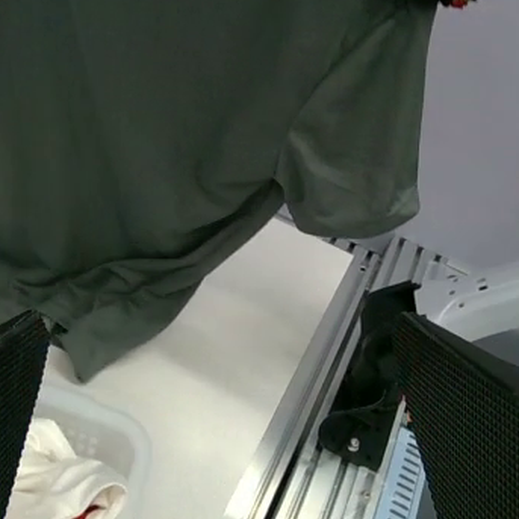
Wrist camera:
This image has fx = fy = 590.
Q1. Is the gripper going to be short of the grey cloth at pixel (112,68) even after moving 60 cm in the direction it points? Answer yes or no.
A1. No

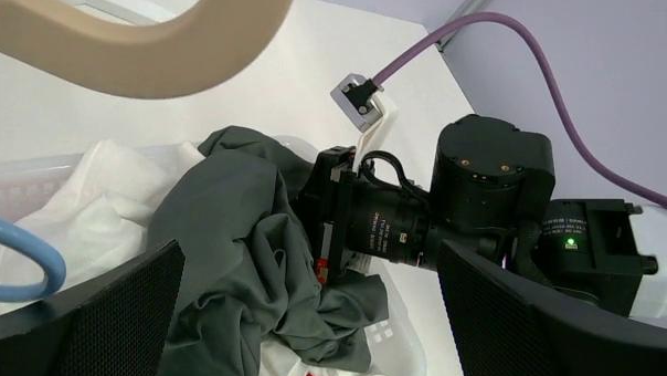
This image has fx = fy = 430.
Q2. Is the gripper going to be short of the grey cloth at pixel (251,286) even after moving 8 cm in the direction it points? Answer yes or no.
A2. No

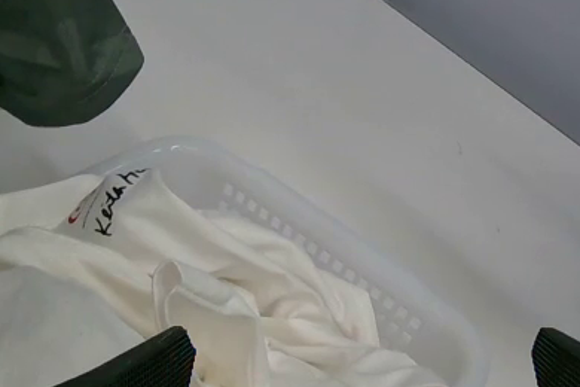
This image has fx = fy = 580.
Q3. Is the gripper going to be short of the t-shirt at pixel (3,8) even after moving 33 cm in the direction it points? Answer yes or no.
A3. No

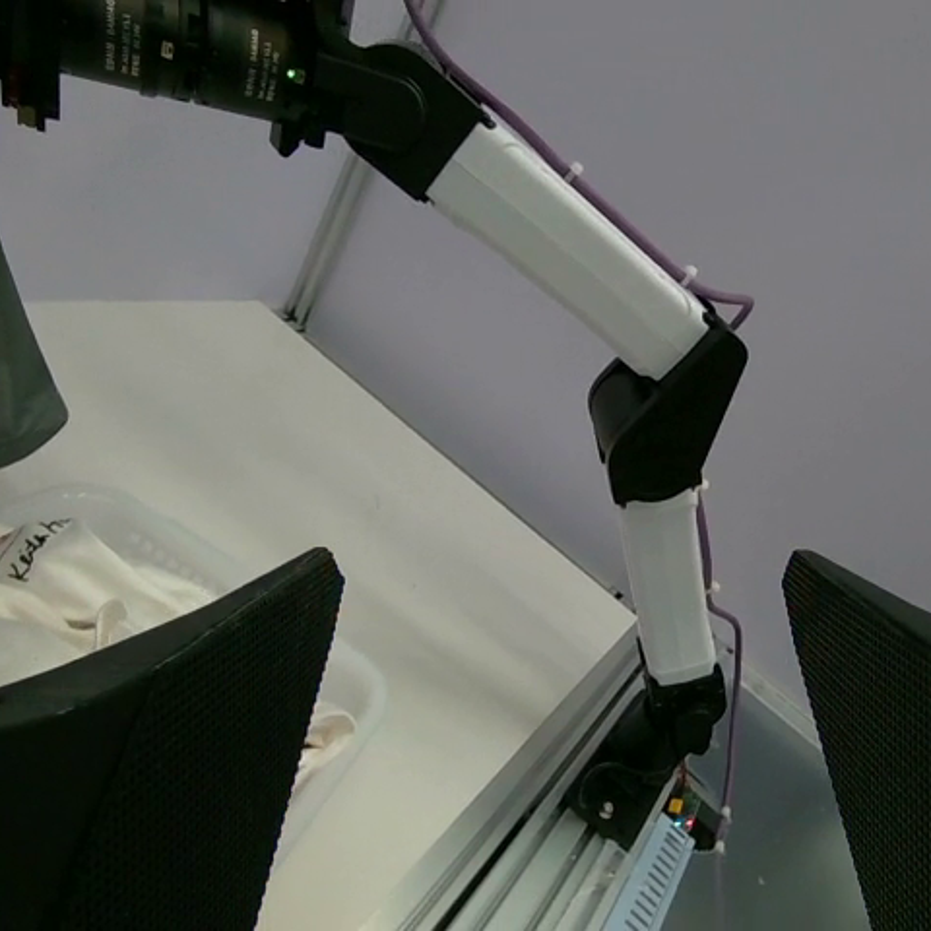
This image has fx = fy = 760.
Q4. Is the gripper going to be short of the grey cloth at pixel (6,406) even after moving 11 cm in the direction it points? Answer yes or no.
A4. Yes

